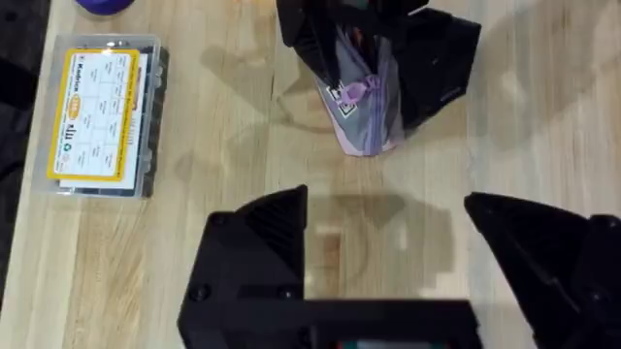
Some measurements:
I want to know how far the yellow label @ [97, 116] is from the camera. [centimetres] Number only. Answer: 40.8
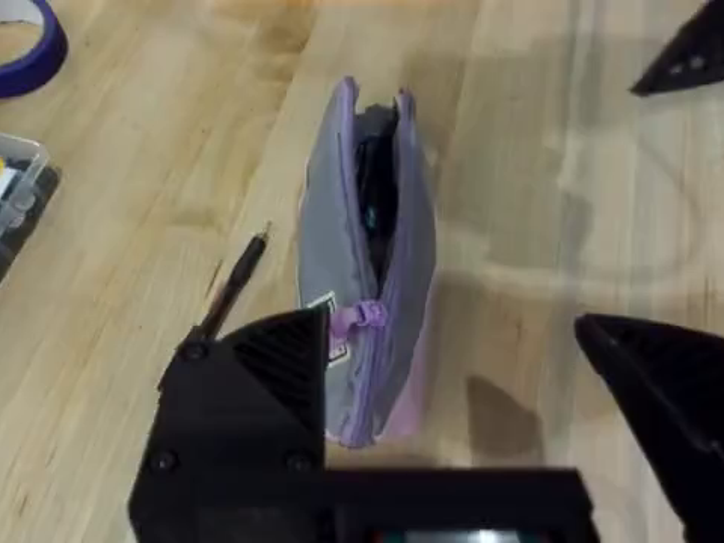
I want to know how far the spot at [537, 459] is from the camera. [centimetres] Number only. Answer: 34.3
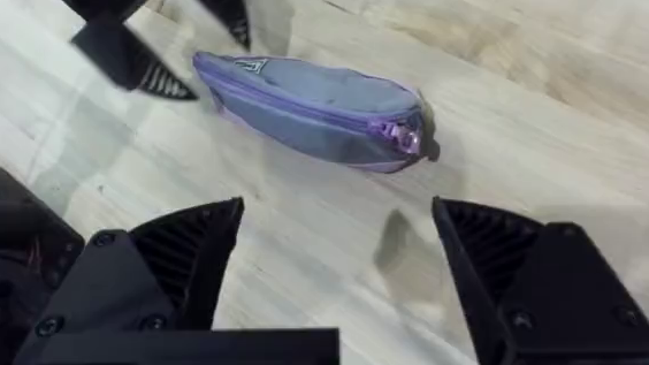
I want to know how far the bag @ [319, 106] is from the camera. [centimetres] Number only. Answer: 31.8
